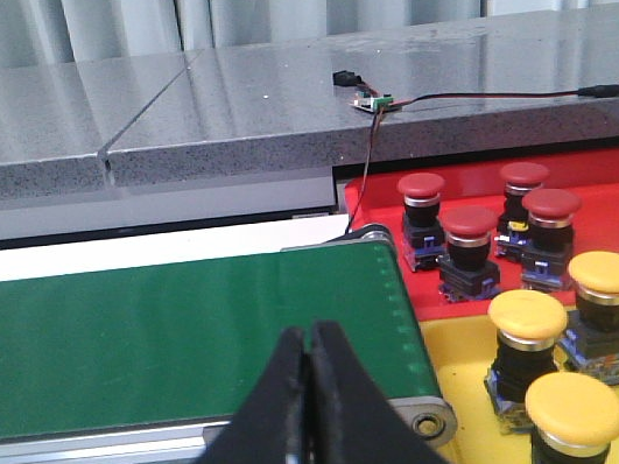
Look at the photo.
> Can you tell if pixel (379, 114) is more than 90 centimetres away from the camera?
No.
> Does pixel (342, 211) or pixel (225, 2) sit farther from the camera? Tell me briefly.
Probably pixel (225, 2).
> Pixel (422, 283) and pixel (585, 114): which is further from the camera? Tell me briefly.
Pixel (585, 114), it's more distant.
> How much distance separates the camera from pixel (281, 194)? Roughly is fine. Tell me briefly.
60 centimetres, roughly.
> Please tell me the depth of pixel (321, 153) as seen from the camera. Roughly is fine. Tell me briefly.
56 centimetres or so.
> Using depth, how far is pixel (379, 114) from pixel (225, 2)? Roughly is fine. Tell me briefly.
~67 centimetres
